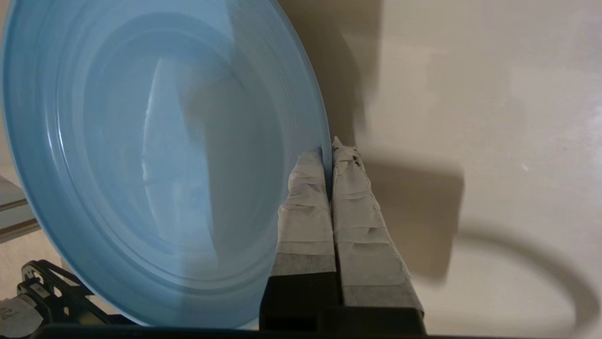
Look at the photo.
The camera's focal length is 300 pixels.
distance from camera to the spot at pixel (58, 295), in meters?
Close to 0.463 meters.
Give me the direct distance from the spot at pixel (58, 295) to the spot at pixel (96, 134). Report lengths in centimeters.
Close to 41.0 centimeters.
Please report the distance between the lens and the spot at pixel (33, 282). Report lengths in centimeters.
47.1 centimeters, roughly.
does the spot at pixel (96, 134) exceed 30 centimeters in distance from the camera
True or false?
False
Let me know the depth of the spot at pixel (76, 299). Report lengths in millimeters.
Maybe 454 millimeters.
